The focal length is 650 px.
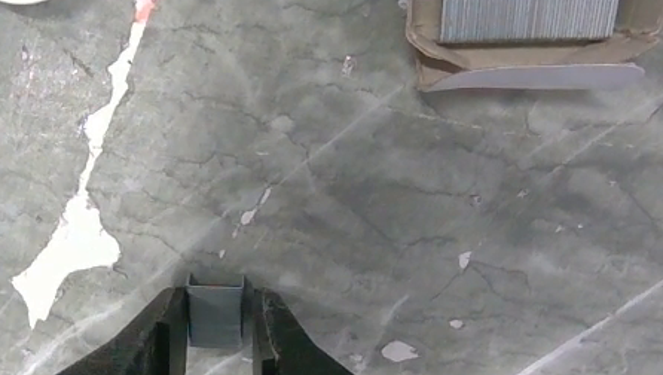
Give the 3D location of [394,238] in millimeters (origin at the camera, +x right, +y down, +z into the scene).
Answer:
(13, 11, 146)

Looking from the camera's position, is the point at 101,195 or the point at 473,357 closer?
the point at 101,195

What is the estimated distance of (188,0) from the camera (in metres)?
0.120

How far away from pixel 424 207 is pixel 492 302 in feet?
0.102

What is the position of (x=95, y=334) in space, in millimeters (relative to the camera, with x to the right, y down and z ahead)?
(-57, 36, 150)

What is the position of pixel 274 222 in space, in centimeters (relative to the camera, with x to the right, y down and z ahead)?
(-1.3, 0.8, 14.1)

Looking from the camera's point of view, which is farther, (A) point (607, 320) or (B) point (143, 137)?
(A) point (607, 320)

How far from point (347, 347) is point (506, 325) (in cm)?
3.8

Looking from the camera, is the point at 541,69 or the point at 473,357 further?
the point at 473,357

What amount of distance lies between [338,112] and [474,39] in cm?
2.9

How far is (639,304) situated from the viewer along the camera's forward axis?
159 millimetres

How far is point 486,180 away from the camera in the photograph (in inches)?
5.58

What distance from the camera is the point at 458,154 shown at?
0.139m

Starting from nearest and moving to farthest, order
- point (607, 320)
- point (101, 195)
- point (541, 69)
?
1. point (541, 69)
2. point (101, 195)
3. point (607, 320)

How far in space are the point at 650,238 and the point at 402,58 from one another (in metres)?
0.071

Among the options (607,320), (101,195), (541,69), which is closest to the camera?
(541,69)

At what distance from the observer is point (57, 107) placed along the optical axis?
0.126 metres

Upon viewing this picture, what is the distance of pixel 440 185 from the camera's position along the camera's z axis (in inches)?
5.56

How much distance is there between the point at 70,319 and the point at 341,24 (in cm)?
9.2

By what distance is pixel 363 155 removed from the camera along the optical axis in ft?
0.448

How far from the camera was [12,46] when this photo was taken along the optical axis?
120 millimetres

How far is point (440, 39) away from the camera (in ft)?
0.398

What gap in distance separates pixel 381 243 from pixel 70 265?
0.232ft
